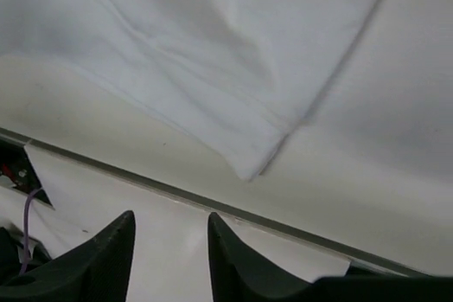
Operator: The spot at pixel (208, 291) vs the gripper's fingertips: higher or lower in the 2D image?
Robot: Lower.
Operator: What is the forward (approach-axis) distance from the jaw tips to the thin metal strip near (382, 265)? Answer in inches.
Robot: 1.7 inches.
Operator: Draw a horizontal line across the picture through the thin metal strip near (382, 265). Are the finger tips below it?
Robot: No.
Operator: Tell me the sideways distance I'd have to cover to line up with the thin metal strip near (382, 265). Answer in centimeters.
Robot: 17.2 centimeters to the right.
